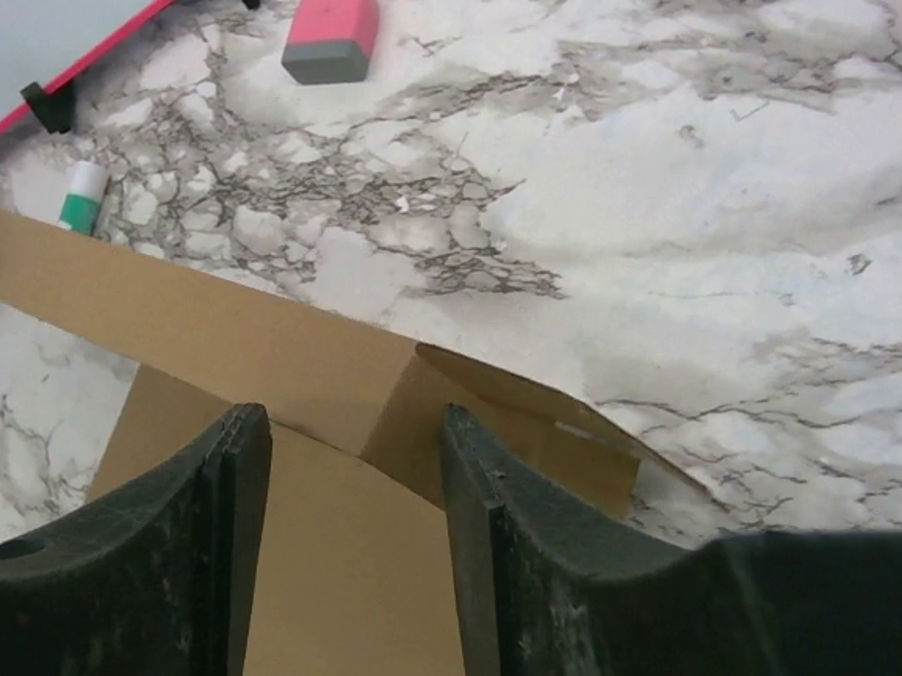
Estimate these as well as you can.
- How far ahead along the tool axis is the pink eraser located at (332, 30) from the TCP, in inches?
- 10.2in
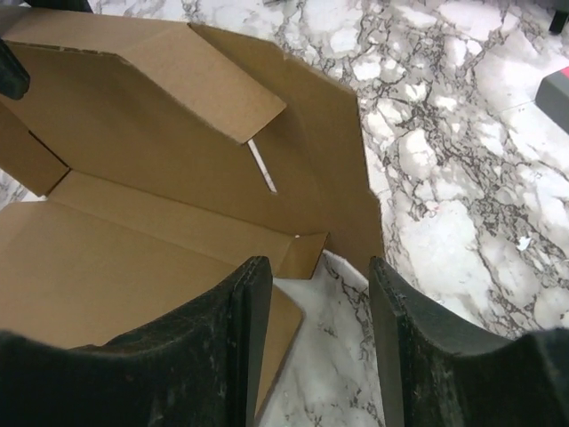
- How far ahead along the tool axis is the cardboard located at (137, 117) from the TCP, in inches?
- 2.8in
